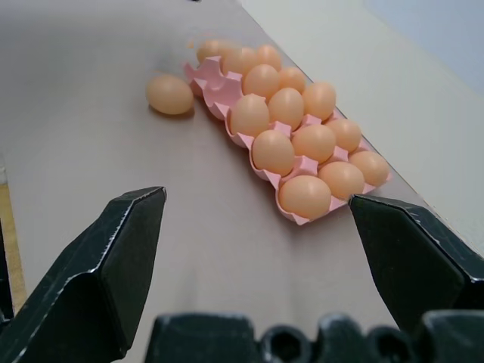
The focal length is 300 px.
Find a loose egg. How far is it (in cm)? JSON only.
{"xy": [171, 94], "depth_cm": 29.3}
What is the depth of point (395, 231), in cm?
7.6
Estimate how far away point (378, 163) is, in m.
0.294
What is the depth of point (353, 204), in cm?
10.0
